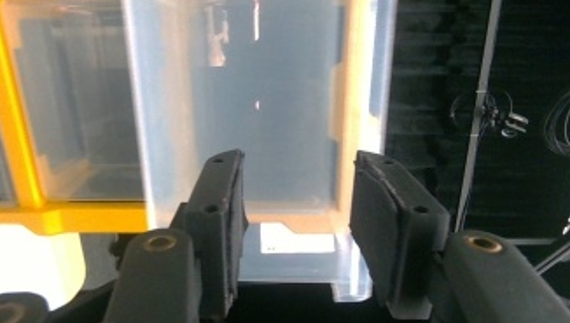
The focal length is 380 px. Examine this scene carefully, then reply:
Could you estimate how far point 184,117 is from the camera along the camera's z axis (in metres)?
0.207

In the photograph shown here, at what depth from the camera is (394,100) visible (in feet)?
6.591

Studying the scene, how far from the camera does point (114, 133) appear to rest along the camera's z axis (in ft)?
0.691

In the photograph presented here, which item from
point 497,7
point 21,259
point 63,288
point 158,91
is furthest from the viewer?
point 497,7

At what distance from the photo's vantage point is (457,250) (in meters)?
0.071

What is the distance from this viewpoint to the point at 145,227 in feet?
0.722

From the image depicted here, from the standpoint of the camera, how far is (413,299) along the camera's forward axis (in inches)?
3.23

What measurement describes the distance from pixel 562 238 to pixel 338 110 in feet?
4.810

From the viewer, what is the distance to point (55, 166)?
0.707ft

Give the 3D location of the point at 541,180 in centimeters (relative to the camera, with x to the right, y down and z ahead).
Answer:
(143.6, 10.9, 218.3)

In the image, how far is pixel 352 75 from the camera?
0.650 ft

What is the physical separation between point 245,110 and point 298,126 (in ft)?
0.099

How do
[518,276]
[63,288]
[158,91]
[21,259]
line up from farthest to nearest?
[63,288]
[21,259]
[158,91]
[518,276]

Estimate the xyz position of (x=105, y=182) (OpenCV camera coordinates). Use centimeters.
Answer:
(-10.6, 1.2, 21.9)

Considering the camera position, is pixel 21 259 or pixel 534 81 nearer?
pixel 21 259

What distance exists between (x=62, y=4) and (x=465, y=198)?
7.469 ft

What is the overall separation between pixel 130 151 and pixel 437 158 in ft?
6.886

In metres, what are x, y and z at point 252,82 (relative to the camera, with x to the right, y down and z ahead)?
(-0.018, -0.042, 0.205)

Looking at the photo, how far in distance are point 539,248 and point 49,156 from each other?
2.574 m

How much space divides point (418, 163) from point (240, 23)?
6.752 ft

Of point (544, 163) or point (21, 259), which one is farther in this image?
point (544, 163)

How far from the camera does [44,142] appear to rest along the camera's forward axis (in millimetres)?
211
